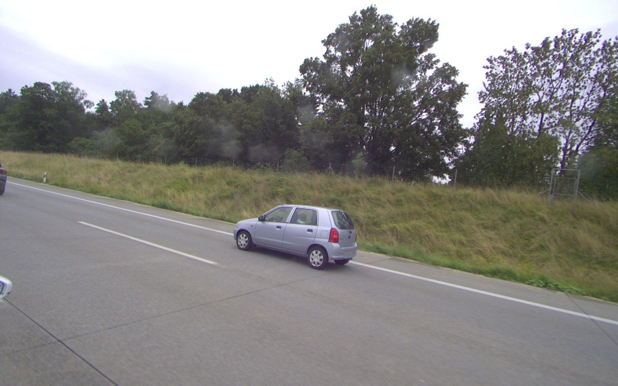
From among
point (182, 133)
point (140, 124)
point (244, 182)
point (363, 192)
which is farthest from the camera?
point (140, 124)

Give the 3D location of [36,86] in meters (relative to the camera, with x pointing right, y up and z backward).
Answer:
(-67.77, 27.47, -78.53)

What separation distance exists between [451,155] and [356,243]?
81.1ft

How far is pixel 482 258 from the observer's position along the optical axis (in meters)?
13.1

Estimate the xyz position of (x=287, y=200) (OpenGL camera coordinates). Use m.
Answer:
(-1.51, 0.07, -21.45)

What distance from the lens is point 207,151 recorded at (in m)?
40.6

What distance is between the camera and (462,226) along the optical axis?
1594 centimetres

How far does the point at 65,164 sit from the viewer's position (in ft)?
136

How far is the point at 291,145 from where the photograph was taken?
46.6 metres

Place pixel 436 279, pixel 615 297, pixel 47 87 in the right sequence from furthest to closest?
pixel 47 87, pixel 615 297, pixel 436 279

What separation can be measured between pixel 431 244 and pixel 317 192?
815 cm

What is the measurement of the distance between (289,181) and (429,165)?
1461cm

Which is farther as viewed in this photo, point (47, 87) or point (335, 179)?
point (47, 87)

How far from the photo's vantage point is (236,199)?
23139mm

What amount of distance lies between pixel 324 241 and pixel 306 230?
22.3 inches

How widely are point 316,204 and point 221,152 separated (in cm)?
2395

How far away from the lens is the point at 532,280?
996 centimetres

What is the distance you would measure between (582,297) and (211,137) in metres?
38.1

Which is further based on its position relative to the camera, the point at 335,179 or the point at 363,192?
the point at 335,179

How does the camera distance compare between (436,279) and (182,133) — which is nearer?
(436,279)

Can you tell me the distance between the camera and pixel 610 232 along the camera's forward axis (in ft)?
45.4

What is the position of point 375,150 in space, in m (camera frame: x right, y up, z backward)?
(5.60, 4.25, -27.31)

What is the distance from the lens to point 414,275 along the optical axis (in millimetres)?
8417
